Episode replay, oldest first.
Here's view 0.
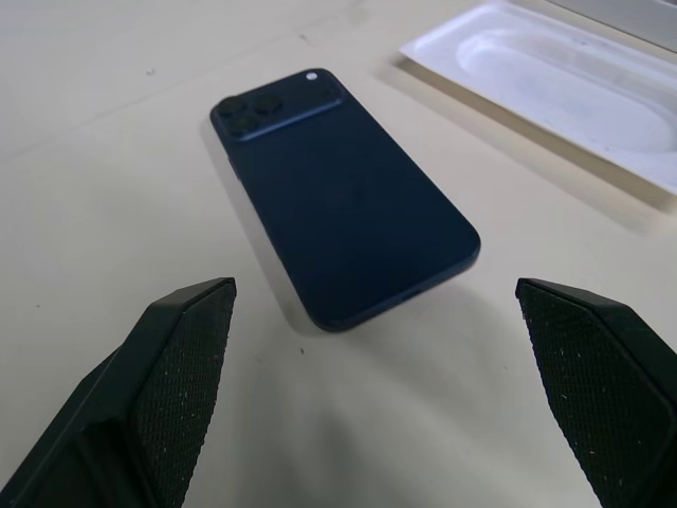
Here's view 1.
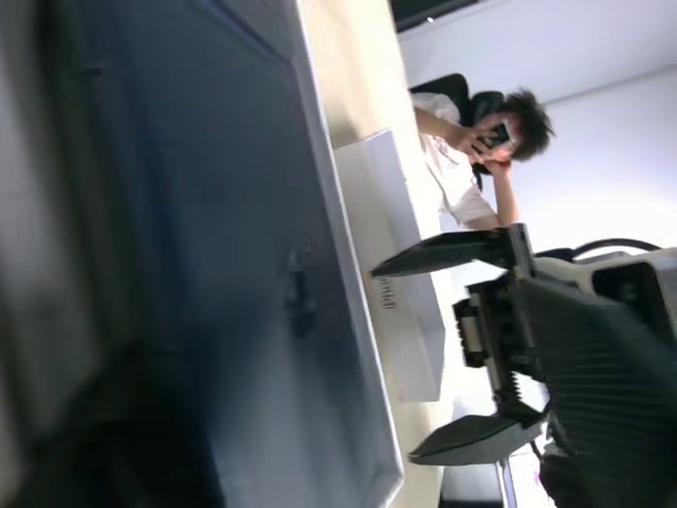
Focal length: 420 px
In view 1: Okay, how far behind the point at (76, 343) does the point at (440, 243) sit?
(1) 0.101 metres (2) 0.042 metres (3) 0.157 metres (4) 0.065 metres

(1) 0.101 metres

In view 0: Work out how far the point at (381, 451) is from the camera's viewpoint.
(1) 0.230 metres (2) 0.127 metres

(2) 0.127 metres

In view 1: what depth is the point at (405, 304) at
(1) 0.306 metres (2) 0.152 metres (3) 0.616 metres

(1) 0.306 metres

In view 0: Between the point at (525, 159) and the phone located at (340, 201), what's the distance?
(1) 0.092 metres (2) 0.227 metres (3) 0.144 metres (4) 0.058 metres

(1) 0.092 metres

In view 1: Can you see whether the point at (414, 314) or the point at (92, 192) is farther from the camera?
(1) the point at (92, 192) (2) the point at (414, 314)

(2) the point at (414, 314)

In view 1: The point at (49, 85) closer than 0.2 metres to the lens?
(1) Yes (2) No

(1) Yes

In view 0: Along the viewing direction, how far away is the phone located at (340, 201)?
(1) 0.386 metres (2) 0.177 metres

(2) 0.177 metres

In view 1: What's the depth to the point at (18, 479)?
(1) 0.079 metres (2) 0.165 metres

(1) 0.079 metres

